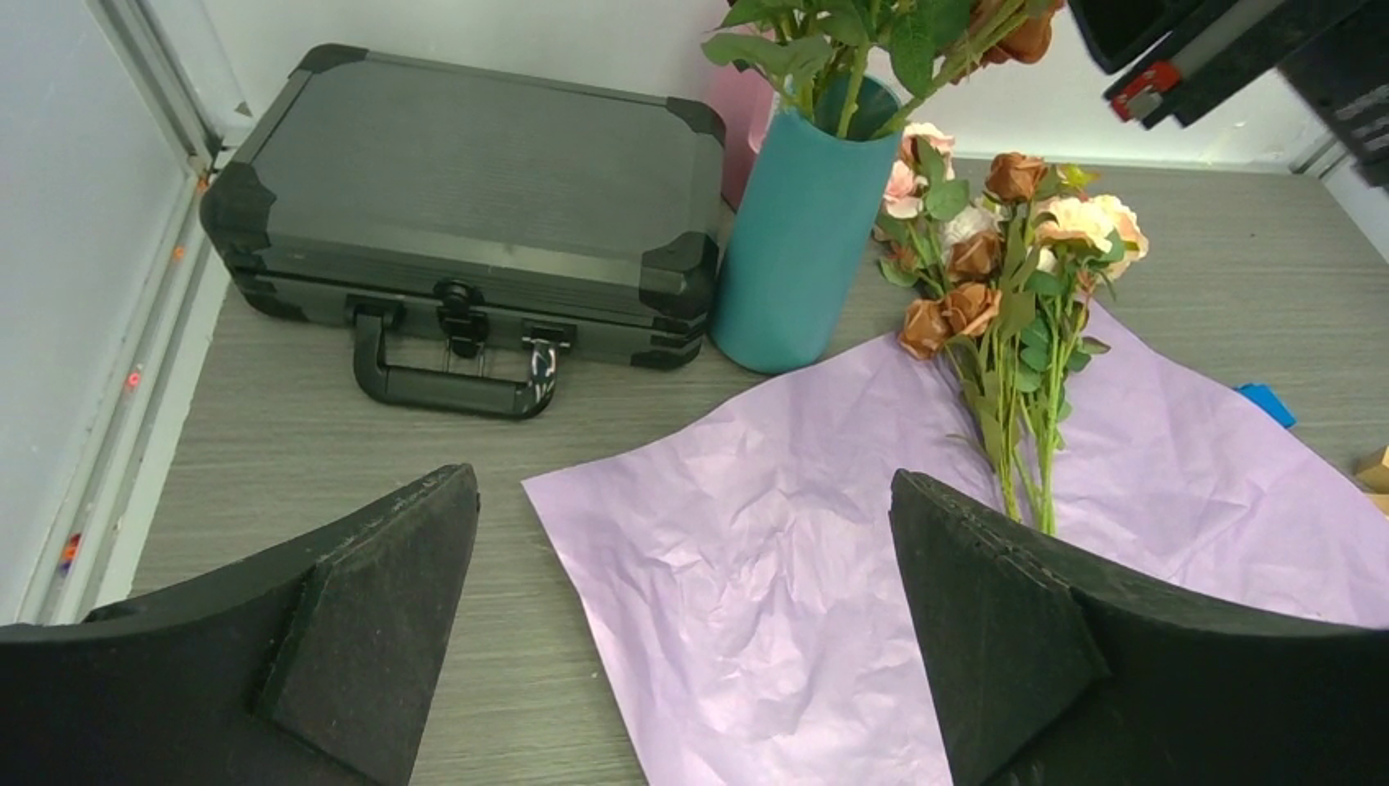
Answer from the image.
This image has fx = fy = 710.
The physical width of the tall teal-blue cylindrical vase comes out to 3.4 inches.
The estimated width of the black hard-shell carrying case is 12.9 inches.
The camera is separated from the crinkled lilac wrapping paper by 18.4 inches.
